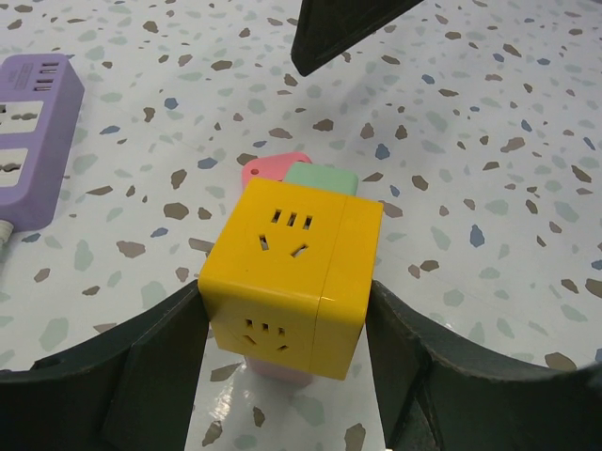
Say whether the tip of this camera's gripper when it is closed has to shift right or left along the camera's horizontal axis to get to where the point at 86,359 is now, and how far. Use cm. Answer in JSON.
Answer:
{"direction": "left", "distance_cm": 3.6}

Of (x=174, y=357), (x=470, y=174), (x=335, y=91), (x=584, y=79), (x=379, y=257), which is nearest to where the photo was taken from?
(x=174, y=357)

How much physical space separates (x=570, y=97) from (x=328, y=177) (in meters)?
0.329

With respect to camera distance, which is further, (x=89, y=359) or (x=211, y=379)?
(x=211, y=379)

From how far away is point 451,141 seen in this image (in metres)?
0.325

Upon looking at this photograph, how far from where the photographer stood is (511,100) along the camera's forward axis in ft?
1.191

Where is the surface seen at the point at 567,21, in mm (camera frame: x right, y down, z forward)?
(327, -260, 455)

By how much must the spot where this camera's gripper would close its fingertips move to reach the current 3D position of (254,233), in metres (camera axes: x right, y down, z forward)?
(-0.011, -0.023, -0.012)

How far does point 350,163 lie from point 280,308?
20.4 cm

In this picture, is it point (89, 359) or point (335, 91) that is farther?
point (335, 91)

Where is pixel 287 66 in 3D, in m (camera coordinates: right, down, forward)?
(-0.020, -0.163, 0.368)

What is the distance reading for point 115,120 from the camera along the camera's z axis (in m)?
0.311

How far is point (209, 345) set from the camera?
21.8cm

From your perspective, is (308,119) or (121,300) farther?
(308,119)

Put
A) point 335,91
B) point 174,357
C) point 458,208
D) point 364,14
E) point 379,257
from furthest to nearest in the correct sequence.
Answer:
point 335,91 > point 458,208 > point 379,257 > point 364,14 > point 174,357

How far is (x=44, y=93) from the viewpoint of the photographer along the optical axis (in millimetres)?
280

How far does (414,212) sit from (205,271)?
19.6 centimetres

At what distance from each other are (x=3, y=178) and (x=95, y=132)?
8.4 cm

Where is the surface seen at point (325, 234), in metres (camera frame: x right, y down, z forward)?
(0.007, 0.002, 0.137)

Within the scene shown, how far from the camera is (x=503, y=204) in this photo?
0.290 meters

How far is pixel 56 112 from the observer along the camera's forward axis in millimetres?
277

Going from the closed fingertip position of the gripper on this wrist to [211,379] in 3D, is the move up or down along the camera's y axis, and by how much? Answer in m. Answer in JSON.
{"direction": "down", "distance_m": 0.062}

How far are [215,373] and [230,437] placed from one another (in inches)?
1.35

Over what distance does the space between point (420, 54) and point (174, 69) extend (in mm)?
258

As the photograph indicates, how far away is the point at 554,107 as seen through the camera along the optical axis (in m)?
0.361

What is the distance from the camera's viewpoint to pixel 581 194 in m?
0.302

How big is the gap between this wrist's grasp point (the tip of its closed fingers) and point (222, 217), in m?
0.133
